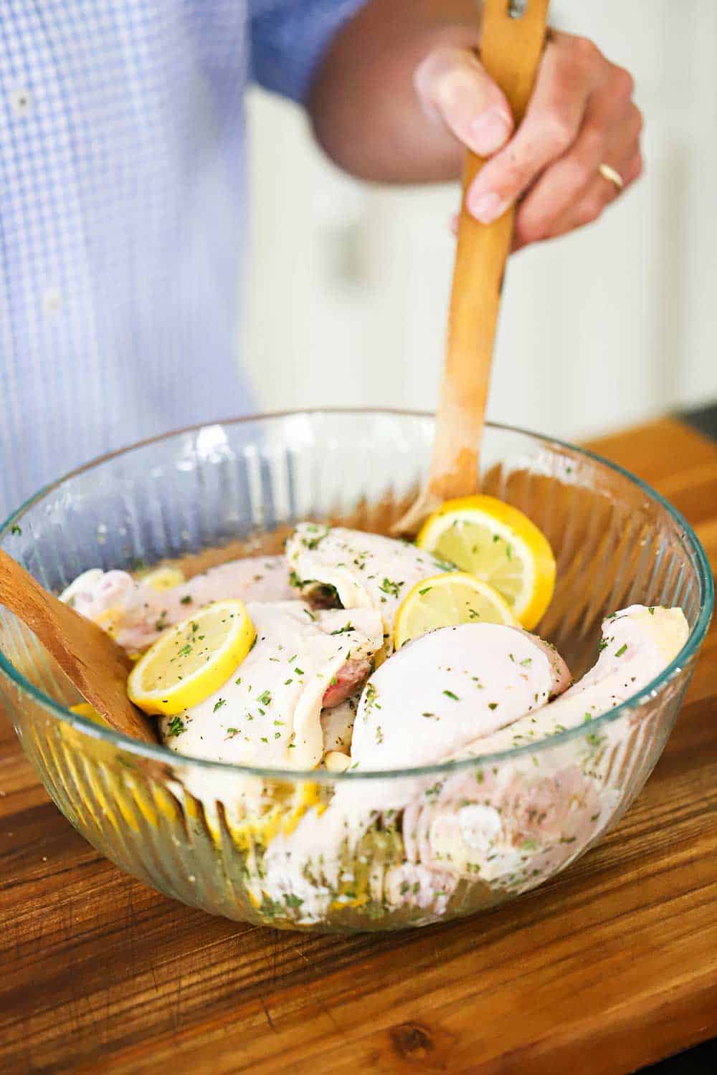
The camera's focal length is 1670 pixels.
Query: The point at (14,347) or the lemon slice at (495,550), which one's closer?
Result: lemon slice at (495,550)
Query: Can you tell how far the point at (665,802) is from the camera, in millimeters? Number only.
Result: 618
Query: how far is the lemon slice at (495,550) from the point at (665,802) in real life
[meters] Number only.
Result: 0.127
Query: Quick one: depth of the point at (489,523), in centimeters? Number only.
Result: 69.0
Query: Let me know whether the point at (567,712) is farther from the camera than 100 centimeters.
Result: no
